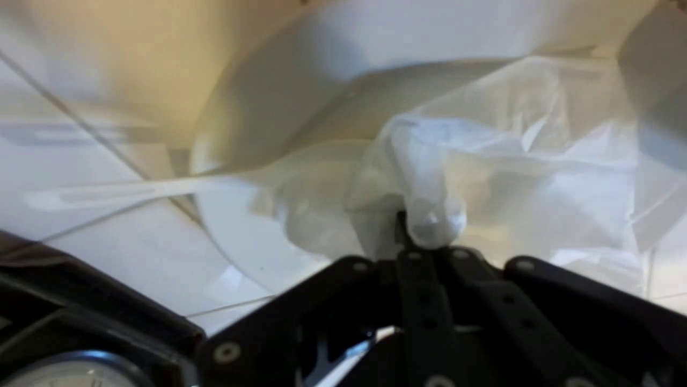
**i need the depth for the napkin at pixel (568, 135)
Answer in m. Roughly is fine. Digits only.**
0.15

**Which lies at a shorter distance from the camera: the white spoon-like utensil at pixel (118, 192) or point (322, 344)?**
point (322, 344)

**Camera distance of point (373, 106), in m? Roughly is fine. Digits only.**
0.15

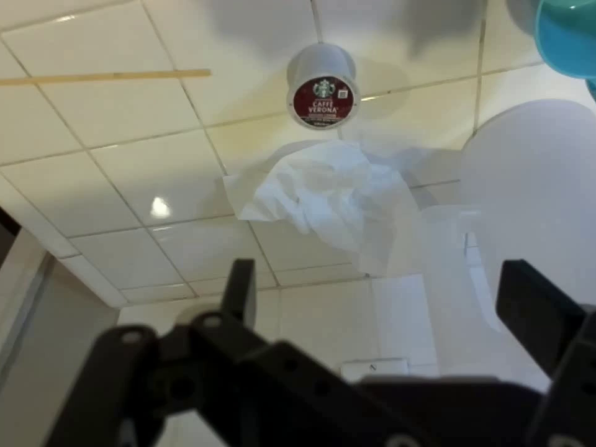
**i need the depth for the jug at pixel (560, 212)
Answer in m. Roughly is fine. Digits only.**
0.30

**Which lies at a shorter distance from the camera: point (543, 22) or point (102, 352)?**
point (102, 352)

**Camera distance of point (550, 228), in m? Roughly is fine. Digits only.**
0.30

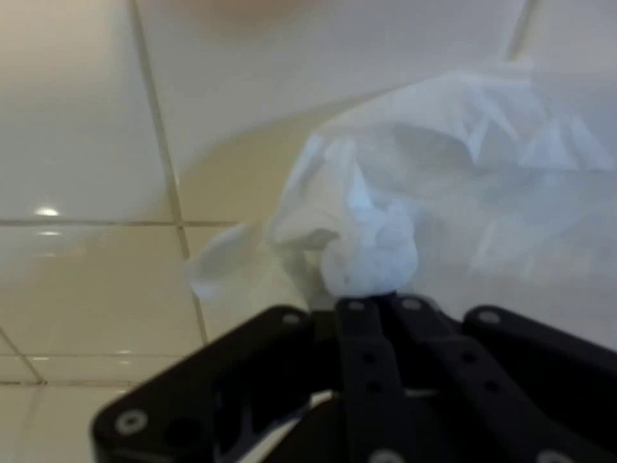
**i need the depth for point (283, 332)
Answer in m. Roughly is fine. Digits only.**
0.11

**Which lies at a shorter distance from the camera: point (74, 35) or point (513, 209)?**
point (74, 35)

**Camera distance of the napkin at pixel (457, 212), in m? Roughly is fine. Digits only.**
0.17

